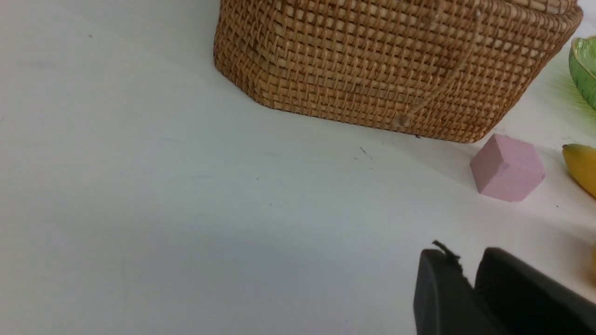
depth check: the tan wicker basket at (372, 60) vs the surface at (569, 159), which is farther surface at (569, 159)
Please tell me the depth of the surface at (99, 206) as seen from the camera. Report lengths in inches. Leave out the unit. 8.8
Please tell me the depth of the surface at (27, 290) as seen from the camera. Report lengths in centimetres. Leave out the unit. 18.5
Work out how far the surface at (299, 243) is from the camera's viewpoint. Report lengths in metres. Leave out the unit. 0.245
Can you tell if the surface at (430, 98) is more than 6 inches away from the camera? yes
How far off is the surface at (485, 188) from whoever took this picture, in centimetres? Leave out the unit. 32.4
